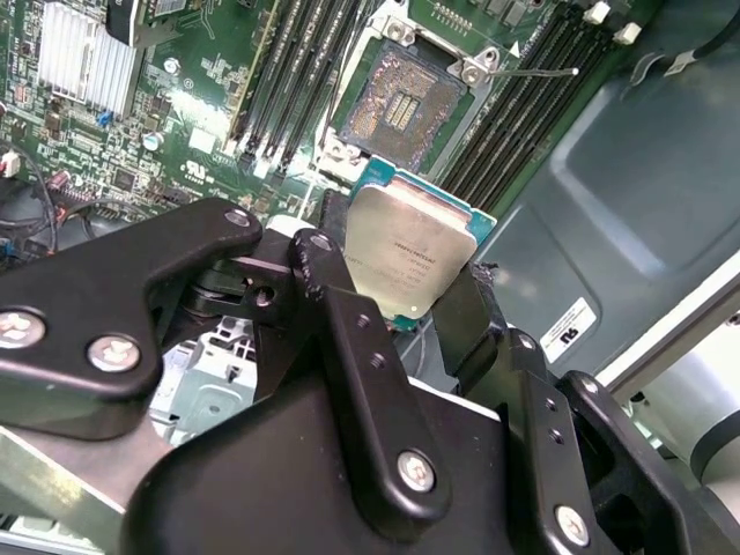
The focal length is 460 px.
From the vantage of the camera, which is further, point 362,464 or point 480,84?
point 480,84

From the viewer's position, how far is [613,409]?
0.350 ft

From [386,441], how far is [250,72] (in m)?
0.23

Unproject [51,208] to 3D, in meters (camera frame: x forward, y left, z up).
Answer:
(0.277, 0.194, 0.041)

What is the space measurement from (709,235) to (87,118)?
0.31 meters

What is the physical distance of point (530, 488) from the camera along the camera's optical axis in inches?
2.83

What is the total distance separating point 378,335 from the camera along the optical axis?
0.09m

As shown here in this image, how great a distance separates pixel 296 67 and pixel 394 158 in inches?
2.90

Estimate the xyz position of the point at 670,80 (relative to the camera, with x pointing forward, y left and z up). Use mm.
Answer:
(212, -141, 91)

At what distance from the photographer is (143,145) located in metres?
0.27

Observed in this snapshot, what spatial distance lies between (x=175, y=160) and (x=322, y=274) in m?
0.21

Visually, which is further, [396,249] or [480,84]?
[480,84]

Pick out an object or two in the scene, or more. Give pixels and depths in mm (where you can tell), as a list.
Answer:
- cpu [411, 260]: 148 mm
- thin metal lever [532, 72]

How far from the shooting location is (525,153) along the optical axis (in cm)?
26.8

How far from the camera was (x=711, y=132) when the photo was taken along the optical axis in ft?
0.59

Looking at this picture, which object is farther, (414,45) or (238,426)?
(414,45)

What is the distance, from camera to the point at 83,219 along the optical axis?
290 mm

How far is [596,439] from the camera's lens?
0.334ft
